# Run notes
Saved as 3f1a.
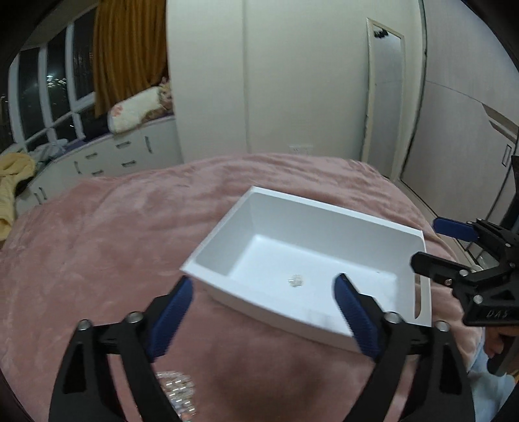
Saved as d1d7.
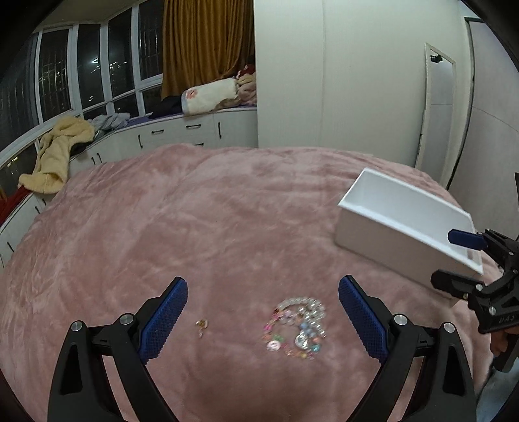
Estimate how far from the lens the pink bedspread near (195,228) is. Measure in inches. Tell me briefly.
Estimated at 14.7 inches.
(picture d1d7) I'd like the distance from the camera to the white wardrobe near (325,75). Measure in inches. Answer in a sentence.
I'd say 35.5 inches.
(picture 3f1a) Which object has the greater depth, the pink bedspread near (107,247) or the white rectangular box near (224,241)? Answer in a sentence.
The pink bedspread lies farther out.
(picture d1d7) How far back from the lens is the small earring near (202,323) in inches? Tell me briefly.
Around 9.5 inches.
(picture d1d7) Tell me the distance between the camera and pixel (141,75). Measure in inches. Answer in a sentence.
It's 58.5 inches away.
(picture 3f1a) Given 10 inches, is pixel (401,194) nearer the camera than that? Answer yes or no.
No.
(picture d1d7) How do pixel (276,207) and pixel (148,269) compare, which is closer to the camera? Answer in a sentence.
That would be pixel (148,269).
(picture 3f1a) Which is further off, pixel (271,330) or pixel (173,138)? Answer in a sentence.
Pixel (173,138) sits farther back.
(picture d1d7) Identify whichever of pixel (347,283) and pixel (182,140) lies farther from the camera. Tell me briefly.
Pixel (182,140), by depth.
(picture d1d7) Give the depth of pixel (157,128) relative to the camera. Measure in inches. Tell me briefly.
About 55.7 inches from the camera.
